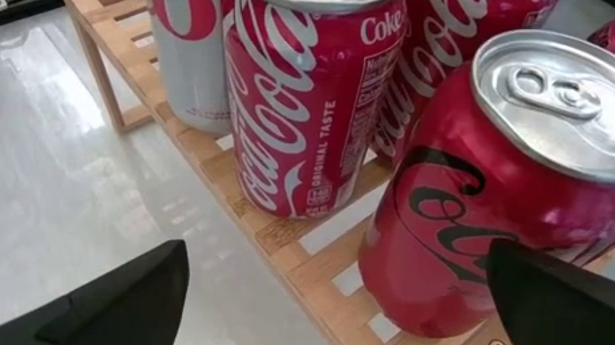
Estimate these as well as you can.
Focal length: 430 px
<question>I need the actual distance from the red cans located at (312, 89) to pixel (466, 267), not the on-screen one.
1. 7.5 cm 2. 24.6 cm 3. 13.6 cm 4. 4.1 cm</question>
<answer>1.</answer>
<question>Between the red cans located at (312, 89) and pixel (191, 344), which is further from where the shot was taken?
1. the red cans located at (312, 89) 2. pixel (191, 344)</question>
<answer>2.</answer>
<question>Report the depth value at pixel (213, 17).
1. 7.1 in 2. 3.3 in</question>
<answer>1.</answer>
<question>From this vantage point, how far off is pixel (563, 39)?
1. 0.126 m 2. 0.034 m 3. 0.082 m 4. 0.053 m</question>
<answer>1.</answer>
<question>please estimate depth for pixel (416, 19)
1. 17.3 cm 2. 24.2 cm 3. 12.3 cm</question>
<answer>1.</answer>
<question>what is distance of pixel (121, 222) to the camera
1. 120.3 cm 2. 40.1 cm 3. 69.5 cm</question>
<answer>2.</answer>
